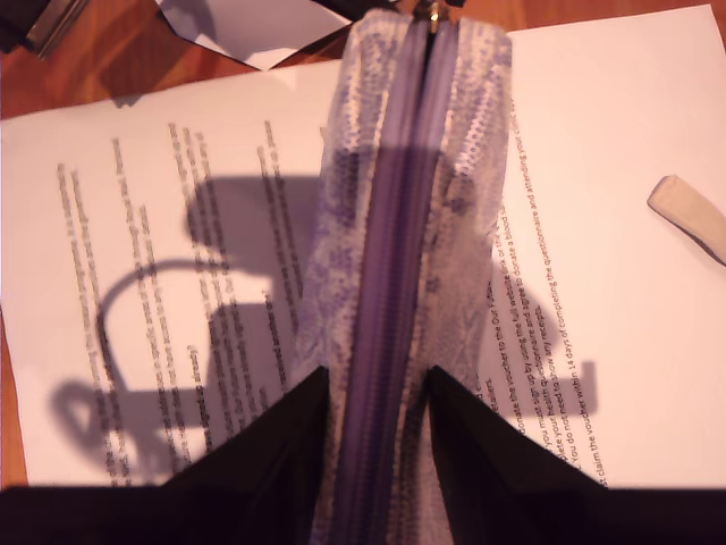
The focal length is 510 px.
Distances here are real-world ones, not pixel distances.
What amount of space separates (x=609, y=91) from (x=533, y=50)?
0.116ft

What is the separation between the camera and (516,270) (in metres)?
0.20

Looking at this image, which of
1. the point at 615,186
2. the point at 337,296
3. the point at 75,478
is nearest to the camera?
the point at 337,296

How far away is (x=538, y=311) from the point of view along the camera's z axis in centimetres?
20.1

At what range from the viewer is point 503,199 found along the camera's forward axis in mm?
205

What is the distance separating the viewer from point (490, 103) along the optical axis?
13.0 centimetres

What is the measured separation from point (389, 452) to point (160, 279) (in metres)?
0.13

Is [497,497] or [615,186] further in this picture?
[615,186]

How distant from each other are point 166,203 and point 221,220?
22 mm

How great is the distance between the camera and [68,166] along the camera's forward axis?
0.646 feet

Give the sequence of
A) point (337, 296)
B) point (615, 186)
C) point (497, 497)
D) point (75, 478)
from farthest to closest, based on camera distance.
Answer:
point (615, 186), point (75, 478), point (337, 296), point (497, 497)

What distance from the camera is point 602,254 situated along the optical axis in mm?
205

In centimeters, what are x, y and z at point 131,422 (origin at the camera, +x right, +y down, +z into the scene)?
(-8.8, 5.4, 18.9)

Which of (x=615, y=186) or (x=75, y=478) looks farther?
(x=615, y=186)

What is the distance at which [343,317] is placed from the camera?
0.351 ft

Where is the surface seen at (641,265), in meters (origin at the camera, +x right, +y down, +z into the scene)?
(0.108, -0.004, 0.205)

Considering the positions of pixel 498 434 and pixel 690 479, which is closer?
pixel 498 434

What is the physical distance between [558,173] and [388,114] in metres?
0.12

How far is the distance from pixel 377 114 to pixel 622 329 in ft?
0.47

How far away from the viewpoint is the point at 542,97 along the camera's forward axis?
0.690ft

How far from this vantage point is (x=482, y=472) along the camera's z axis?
8.7 cm

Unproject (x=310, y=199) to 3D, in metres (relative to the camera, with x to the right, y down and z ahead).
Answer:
(-0.024, -0.030, 0.201)
